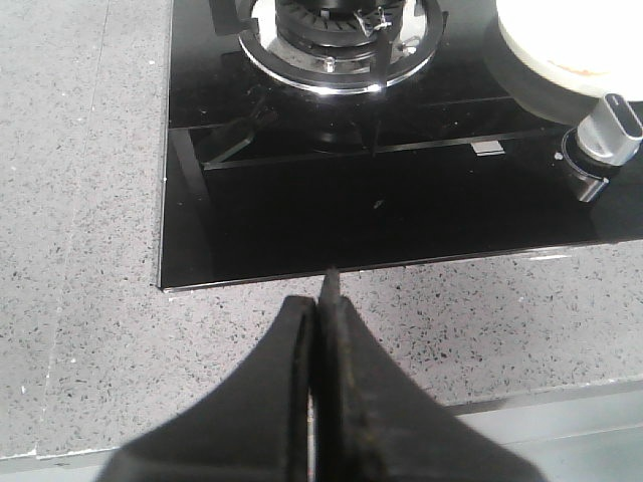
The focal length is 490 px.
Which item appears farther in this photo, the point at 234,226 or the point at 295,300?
the point at 234,226

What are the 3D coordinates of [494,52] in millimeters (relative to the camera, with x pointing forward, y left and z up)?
(426, -148, 142)

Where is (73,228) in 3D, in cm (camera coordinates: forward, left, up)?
(33.3, 16.7, -0.7)

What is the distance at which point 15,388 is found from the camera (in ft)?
0.911

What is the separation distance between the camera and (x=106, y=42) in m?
0.434

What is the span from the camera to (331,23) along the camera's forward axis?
0.390 metres

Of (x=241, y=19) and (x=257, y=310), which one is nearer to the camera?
(x=257, y=310)

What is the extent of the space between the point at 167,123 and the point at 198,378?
200mm

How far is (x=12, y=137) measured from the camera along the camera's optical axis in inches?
14.79

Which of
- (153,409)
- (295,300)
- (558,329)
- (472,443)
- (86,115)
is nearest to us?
(472,443)

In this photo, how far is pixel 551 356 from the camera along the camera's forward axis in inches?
11.37

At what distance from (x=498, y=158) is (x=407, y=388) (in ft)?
1.028

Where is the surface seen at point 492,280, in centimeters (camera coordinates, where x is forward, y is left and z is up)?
(31.4, -10.8, -3.9)

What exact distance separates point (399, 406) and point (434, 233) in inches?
10.36

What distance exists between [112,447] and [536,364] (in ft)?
0.781

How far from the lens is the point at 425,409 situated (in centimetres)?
7.4

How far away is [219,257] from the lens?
31.9 cm

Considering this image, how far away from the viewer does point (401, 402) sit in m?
0.075

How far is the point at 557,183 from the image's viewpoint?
351mm

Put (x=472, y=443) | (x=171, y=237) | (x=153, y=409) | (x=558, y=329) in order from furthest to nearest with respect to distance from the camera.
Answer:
(x=171, y=237)
(x=558, y=329)
(x=153, y=409)
(x=472, y=443)

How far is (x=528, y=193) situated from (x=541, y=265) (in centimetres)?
5.5

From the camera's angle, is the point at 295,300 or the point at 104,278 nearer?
the point at 295,300

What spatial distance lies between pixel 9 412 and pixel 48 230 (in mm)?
116
